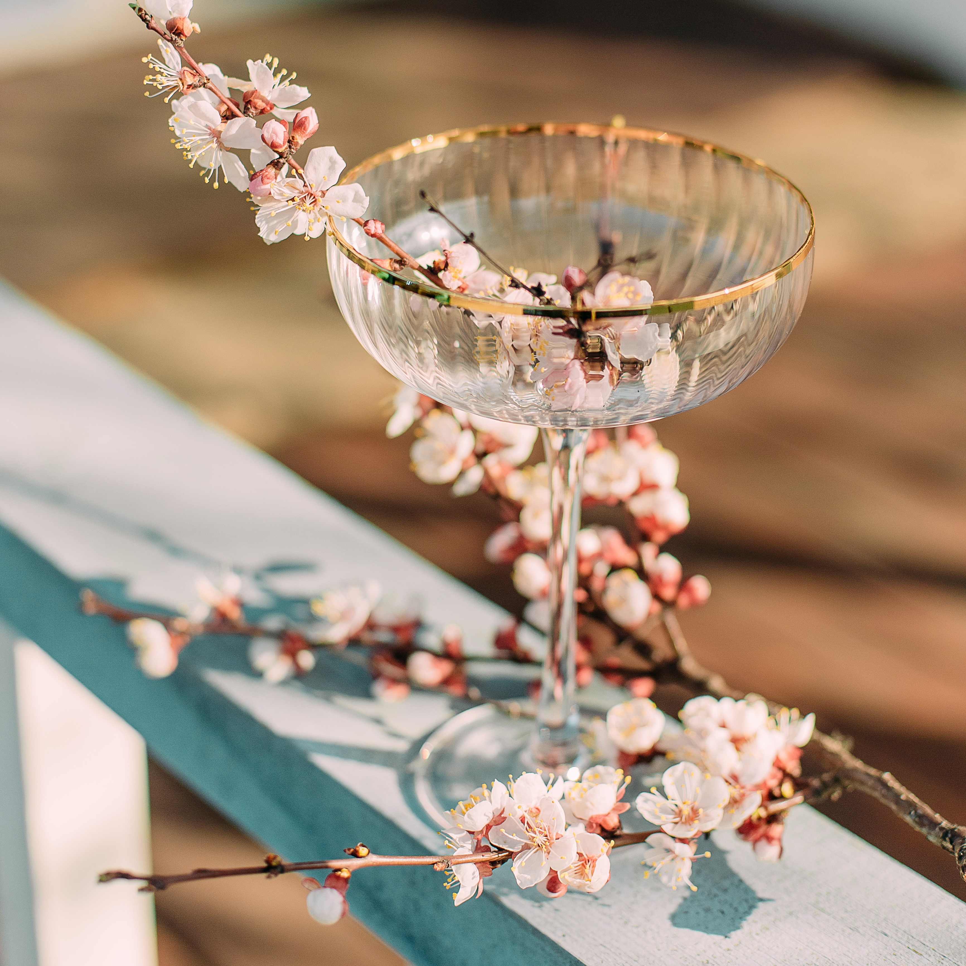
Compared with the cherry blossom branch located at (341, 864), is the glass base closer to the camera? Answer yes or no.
no
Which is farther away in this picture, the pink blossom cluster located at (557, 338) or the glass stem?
glass stem
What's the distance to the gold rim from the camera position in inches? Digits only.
15
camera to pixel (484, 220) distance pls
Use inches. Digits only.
18
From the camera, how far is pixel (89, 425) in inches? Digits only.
24
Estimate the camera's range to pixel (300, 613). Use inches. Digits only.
21
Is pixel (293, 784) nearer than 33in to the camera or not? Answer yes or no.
yes
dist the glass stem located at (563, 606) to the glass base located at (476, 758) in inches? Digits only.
2
